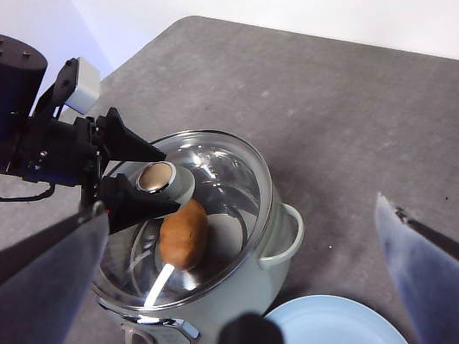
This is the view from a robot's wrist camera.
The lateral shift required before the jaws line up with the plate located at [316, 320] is 8.3 centimetres to the right.
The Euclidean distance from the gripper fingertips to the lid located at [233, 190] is 41.2 centimetres.
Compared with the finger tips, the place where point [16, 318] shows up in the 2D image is lower.
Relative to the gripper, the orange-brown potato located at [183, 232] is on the left.
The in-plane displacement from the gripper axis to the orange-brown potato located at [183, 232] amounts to 7.3 centimetres to the left and 20.2 centimetres down.
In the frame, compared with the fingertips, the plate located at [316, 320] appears lower.
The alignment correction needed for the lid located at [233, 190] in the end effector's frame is 1.5 centimetres to the left and 19.3 centimetres down.
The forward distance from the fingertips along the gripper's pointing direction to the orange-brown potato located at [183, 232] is 28.0 centimetres.
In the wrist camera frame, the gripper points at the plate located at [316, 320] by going down.
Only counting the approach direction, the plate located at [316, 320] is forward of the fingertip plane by 22.9 centimetres.
